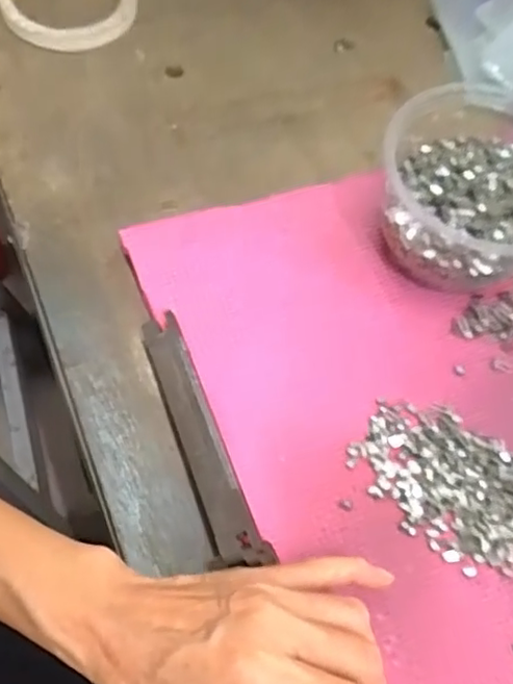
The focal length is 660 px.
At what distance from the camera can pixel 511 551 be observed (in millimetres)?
333

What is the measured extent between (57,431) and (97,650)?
88.0cm

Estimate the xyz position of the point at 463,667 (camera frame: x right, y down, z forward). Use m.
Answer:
(0.100, 0.157, 0.300)

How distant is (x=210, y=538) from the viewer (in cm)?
31.4

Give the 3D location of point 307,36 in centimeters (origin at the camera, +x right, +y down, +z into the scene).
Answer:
(3.3, -21.1, 54.2)

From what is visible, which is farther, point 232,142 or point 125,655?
point 232,142

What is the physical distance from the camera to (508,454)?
1.184ft

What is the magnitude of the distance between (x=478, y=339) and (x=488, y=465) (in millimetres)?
82

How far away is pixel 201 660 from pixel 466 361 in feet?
0.793

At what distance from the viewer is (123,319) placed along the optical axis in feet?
1.288

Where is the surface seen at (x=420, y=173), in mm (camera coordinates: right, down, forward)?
(92, -91, 421)

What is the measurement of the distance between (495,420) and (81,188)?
11.29 inches

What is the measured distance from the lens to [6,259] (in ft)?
3.944

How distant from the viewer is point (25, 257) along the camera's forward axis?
1.350 feet

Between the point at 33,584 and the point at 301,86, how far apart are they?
394 millimetres

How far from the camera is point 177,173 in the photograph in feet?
1.536

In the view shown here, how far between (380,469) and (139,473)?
0.421 ft

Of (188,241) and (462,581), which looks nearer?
(462,581)

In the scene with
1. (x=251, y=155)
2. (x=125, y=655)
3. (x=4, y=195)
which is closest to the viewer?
(x=125, y=655)

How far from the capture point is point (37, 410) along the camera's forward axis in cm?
109.2

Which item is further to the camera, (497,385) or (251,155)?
(251,155)

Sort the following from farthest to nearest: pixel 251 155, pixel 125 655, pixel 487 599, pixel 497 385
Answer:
pixel 251 155 → pixel 497 385 → pixel 487 599 → pixel 125 655

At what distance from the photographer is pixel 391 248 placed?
0.411 m
